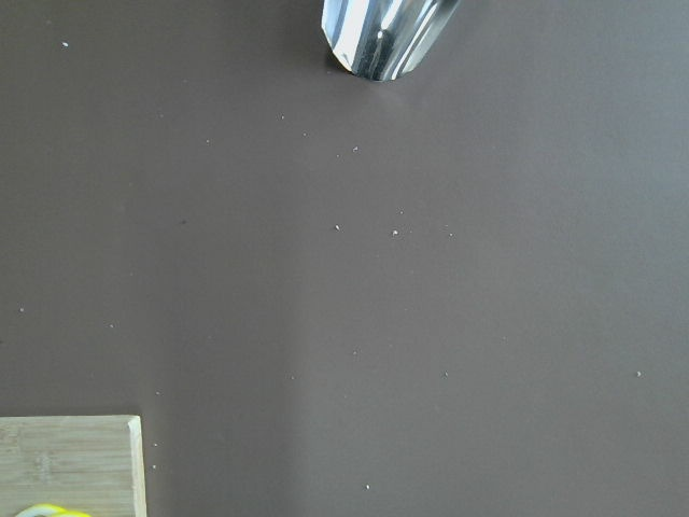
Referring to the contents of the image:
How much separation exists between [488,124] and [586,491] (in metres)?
0.263

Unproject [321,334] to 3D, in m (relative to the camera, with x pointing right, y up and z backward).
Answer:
(-0.017, -0.054, -0.347)

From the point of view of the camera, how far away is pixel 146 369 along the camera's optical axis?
0.351m

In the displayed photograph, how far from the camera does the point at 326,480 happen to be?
0.350 meters

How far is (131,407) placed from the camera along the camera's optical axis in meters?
0.353

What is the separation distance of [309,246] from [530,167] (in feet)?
0.524

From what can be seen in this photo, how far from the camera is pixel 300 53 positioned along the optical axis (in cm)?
34.0

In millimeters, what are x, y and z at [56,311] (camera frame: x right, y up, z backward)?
(-204, -39, -351)

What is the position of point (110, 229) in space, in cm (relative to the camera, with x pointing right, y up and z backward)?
(-16.5, 1.9, -34.8)

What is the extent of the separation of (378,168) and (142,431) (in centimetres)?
24.9

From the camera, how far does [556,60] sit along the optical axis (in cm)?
33.5

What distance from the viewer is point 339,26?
0.316 metres

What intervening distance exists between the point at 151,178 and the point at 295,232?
0.351 ft

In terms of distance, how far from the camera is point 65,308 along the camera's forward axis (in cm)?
35.1

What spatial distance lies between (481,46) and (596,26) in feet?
0.256

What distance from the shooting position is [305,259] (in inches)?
13.59

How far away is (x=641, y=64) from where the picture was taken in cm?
33.4

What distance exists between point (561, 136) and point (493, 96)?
2.10 inches
